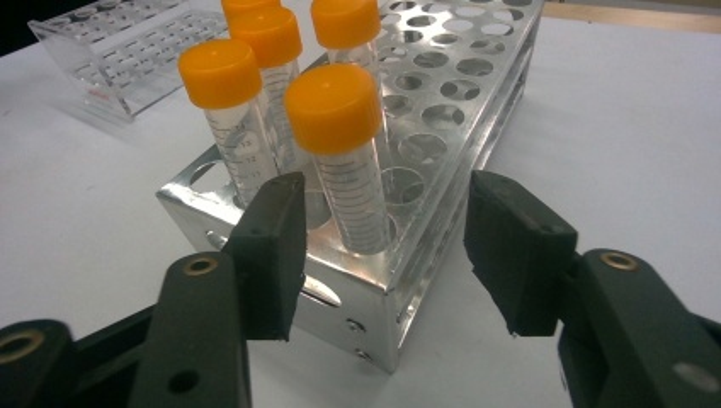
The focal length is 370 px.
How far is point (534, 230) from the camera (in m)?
0.075
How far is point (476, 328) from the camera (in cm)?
17.2
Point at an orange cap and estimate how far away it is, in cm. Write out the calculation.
Pixel: (218, 68)
Edges: (186, 86), (255, 61)
Apparent size = √((255 - 186)² + (86 - 61)²) = 73 px
Physical size ≈ 1.9 cm
Depth = focal length × physical size / apparent size = 370 × 1.9 / 73 = 9.6 cm
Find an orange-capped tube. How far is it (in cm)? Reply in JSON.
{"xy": [317, 113], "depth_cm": 7.0}
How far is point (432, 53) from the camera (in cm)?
20.1
